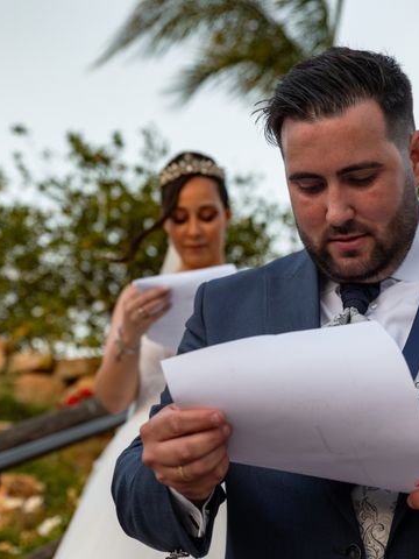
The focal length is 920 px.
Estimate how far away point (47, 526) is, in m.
8.125
